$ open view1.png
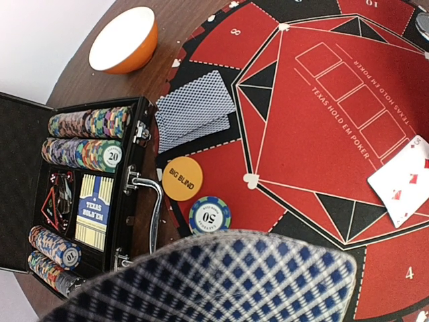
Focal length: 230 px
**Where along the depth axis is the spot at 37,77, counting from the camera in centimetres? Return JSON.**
{"result_cm": 34.8}

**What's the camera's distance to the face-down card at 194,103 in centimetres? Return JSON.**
{"result_cm": 25.3}

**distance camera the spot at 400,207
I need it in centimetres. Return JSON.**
{"result_cm": 17.0}

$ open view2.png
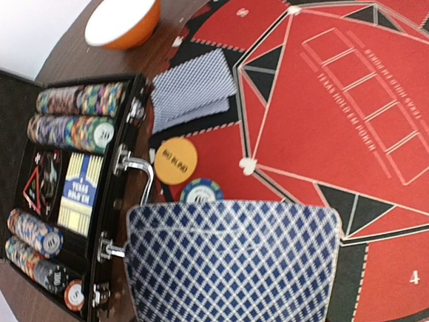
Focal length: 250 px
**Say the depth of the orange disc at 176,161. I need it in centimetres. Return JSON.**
{"result_cm": 25.1}

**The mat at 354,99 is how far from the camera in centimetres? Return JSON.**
{"result_cm": 21.3}

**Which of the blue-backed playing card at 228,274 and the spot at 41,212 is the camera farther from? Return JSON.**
{"result": "spot at 41,212"}

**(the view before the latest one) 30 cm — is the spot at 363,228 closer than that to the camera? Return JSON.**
{"result": true}

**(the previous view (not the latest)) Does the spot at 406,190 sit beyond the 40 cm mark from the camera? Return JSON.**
{"result": false}

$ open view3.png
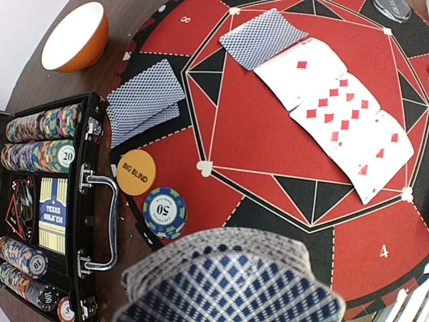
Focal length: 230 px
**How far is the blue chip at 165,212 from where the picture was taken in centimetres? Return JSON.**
{"result_cm": 18.9}

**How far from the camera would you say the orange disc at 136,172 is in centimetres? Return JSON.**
{"result_cm": 22.2}

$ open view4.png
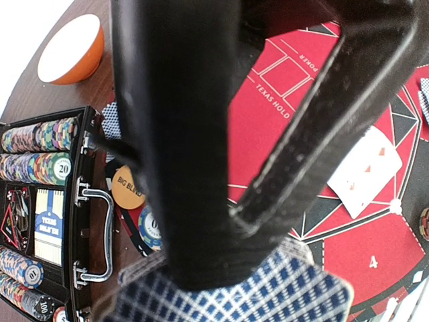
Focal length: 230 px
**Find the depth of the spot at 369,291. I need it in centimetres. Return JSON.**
{"result_cm": 17.0}

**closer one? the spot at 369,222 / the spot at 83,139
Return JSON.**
{"result": "spot at 369,222"}

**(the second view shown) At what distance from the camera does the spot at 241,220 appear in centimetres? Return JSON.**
{"result_cm": 6.1}

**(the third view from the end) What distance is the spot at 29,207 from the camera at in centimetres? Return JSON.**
{"result_cm": 29.7}

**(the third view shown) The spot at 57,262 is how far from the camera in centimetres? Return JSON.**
{"result_cm": 22.8}

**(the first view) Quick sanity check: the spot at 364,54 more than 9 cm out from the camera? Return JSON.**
{"result": true}

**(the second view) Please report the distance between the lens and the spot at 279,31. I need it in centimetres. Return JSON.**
{"result_cm": 25.6}

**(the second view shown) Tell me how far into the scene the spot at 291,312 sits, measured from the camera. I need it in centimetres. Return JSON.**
{"result_cm": 5.7}

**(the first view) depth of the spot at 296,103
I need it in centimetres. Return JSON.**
{"result_cm": 22.3}

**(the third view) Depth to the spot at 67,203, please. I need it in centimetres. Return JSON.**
{"result_cm": 19.8}

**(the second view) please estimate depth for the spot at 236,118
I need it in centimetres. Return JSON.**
{"result_cm": 24.6}

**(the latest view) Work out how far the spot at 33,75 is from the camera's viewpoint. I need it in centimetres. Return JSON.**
{"result_cm": 31.7}

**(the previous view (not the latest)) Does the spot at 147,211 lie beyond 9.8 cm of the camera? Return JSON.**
{"result": true}

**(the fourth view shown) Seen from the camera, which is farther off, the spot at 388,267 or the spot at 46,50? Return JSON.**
{"result": "spot at 46,50"}

